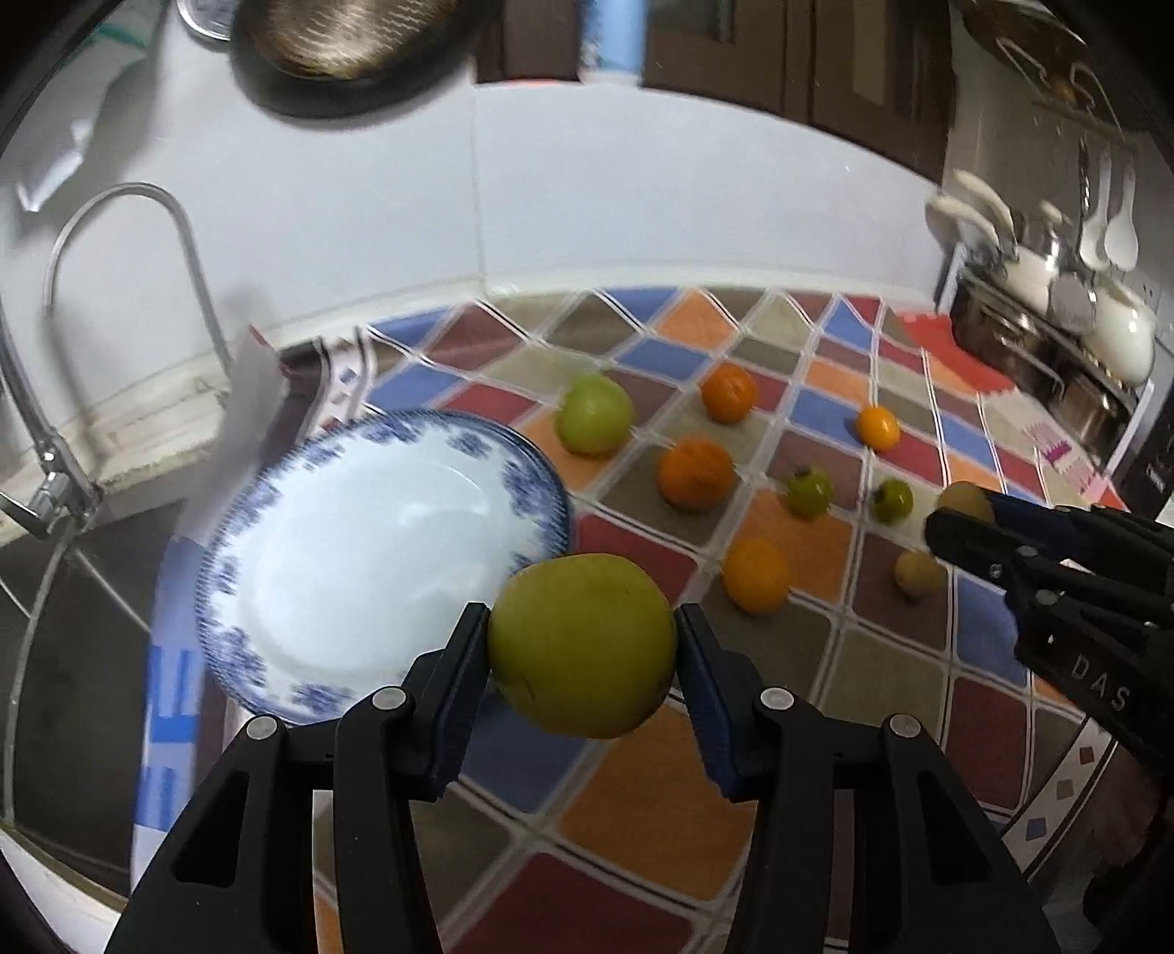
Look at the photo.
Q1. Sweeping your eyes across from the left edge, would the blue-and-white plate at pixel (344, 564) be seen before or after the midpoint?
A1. before

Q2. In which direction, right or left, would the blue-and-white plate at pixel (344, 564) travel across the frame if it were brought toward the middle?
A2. right

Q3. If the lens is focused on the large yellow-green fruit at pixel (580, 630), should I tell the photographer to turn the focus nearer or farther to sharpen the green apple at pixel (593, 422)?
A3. farther

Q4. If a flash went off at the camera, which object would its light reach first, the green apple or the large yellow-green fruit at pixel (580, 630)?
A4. the large yellow-green fruit

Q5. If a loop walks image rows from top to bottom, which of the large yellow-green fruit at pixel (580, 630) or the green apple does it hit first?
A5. the green apple

